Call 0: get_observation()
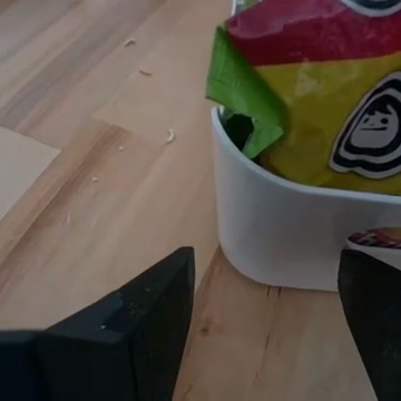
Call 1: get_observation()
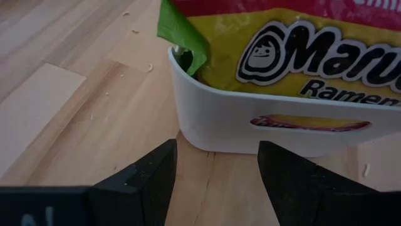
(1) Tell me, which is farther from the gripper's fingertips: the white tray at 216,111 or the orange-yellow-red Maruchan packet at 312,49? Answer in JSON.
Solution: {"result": "orange-yellow-red Maruchan packet"}
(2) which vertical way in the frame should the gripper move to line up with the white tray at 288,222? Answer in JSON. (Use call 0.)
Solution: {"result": "up"}
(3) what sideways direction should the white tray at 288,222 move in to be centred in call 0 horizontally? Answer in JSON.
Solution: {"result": "left"}
